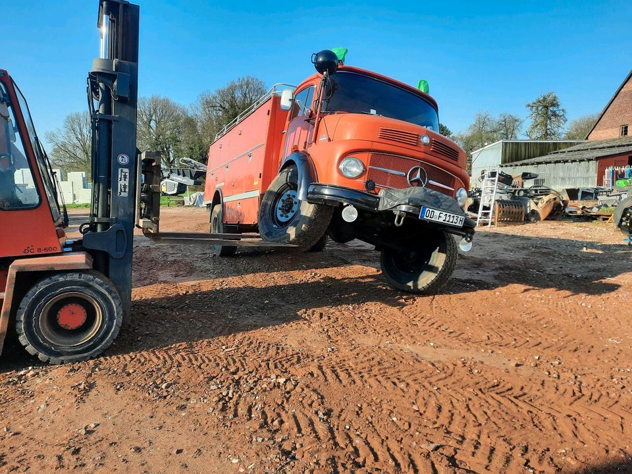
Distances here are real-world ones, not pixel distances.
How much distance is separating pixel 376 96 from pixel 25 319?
15.1ft

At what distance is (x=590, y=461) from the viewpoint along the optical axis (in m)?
2.37

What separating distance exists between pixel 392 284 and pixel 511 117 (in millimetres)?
57114

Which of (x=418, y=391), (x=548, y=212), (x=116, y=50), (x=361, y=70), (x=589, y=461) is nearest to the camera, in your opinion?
(x=589, y=461)

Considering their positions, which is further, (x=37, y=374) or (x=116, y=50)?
(x=116, y=50)

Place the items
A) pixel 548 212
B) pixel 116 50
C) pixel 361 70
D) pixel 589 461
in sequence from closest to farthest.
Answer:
pixel 589 461 → pixel 116 50 → pixel 361 70 → pixel 548 212

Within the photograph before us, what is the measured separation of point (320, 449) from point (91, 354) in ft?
7.44

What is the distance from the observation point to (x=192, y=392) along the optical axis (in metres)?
2.96

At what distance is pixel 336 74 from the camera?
17.1ft

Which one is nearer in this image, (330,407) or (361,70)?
(330,407)

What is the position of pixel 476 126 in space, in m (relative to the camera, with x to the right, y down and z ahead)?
(22.37, -15.48, 55.75)

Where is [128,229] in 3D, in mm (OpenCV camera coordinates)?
(-1832, -74, 3906)

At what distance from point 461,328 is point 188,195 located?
30.1 meters

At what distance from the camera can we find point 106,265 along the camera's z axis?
153 inches

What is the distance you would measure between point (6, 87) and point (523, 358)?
5.15 metres

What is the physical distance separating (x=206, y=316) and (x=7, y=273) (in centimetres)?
192

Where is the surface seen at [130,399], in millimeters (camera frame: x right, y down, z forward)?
(-1338, 1172, 2885)

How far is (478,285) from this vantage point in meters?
6.47

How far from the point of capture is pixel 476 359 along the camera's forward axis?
12.4ft

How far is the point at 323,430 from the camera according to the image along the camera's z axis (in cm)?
254

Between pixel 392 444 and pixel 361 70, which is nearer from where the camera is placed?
pixel 392 444

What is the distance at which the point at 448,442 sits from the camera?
8.17 ft

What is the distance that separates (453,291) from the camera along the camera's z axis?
6035mm
